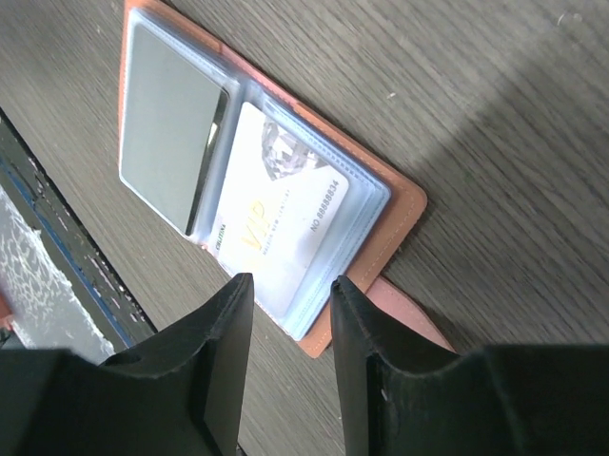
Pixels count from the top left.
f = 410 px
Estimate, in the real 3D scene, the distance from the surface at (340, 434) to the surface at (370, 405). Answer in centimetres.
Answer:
Roughly 16.9 centimetres in a straight line.
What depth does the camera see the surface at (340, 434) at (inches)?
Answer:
It's roughly 8.5 inches from the lens.
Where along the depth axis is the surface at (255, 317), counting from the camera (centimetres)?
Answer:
Looks like 22.4 centimetres.
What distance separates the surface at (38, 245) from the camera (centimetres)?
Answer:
Roughly 42.6 centimetres.
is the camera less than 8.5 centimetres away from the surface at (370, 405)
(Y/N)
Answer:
Y
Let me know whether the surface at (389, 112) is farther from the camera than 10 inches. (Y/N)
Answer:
N
